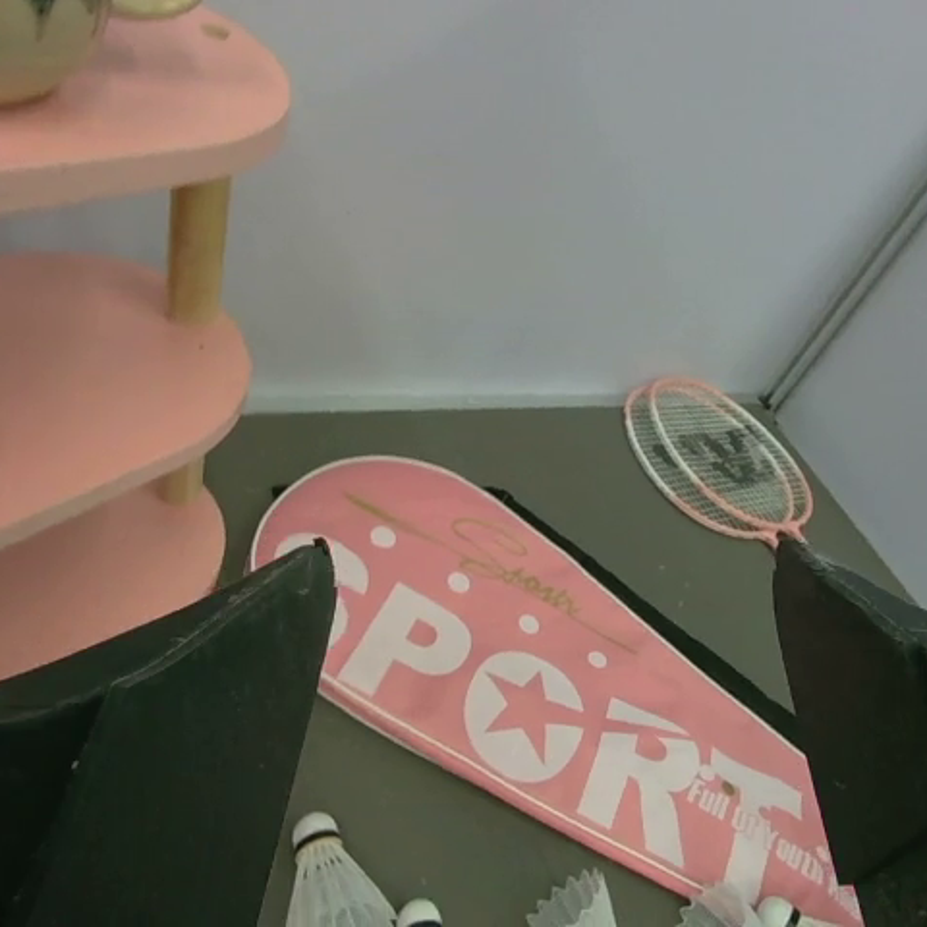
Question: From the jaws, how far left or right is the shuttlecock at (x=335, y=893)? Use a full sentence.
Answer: Lining my fingers up with the shuttlecock at (x=335, y=893) takes a sideways move of 11.4 centimeters to the left.

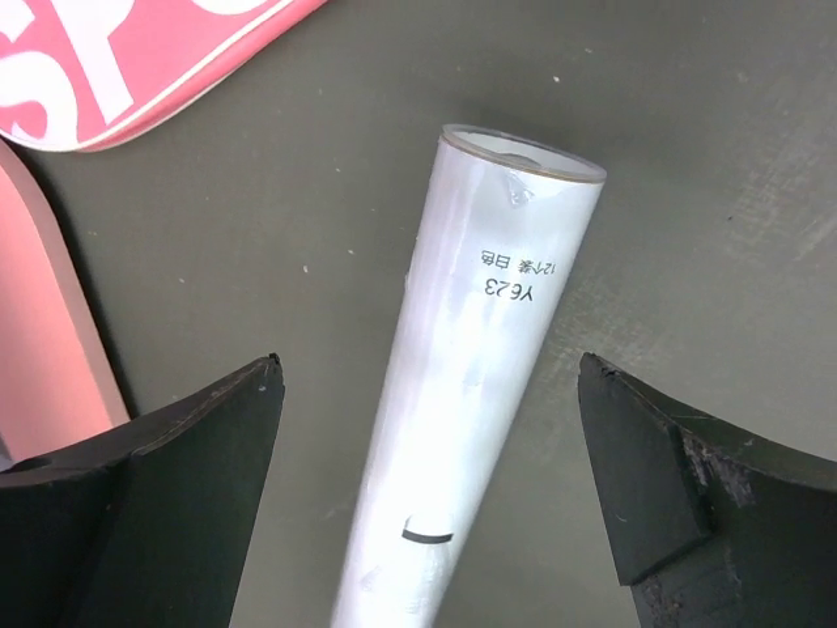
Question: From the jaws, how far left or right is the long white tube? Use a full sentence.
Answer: Lining my fingers up with the long white tube takes a sideways move of 2.6 centimeters to the right.

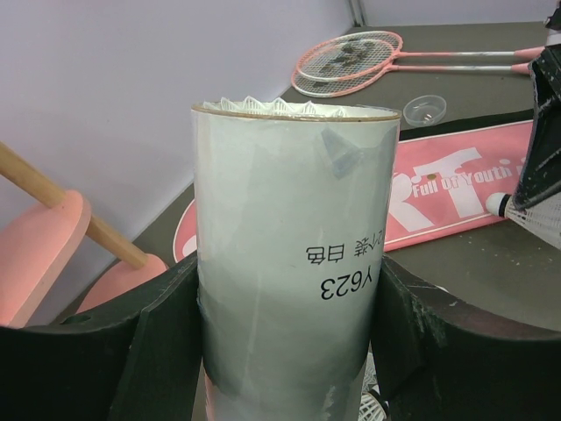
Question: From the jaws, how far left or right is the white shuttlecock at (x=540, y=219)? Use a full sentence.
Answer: Lining my fingers up with the white shuttlecock at (x=540, y=219) takes a sideways move of 25.6 centimeters to the right.

